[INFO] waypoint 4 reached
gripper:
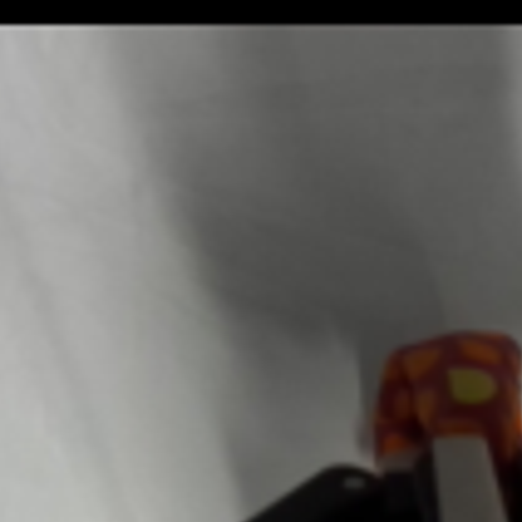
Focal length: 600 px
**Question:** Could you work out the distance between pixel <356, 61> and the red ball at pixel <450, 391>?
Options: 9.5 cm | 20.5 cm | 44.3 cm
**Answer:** 9.5 cm

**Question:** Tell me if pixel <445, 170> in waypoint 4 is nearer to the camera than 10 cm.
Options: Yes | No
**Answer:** No

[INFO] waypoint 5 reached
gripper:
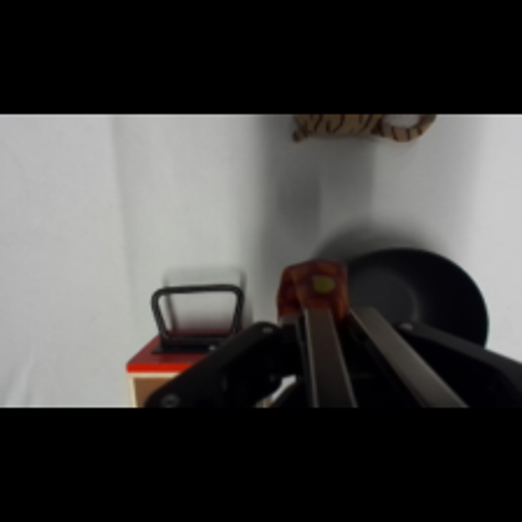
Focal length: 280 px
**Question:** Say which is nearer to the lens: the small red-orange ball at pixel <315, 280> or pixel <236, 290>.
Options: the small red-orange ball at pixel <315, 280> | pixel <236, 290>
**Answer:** the small red-orange ball at pixel <315, 280>

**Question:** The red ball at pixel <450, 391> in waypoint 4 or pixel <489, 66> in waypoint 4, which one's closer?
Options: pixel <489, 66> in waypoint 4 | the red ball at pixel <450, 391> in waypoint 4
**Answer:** the red ball at pixel <450, 391> in waypoint 4

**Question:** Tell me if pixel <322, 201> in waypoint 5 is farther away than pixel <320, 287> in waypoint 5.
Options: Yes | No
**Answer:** Yes

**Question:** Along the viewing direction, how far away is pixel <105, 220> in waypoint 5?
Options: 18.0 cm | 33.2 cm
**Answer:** 33.2 cm

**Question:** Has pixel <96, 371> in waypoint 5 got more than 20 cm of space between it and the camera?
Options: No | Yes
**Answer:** Yes

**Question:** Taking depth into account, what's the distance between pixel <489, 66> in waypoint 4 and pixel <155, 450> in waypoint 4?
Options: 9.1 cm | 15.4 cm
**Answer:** 15.4 cm

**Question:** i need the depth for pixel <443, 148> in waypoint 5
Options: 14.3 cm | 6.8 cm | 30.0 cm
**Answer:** 30.0 cm

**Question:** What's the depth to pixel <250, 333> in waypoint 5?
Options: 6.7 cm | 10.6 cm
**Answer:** 10.6 cm

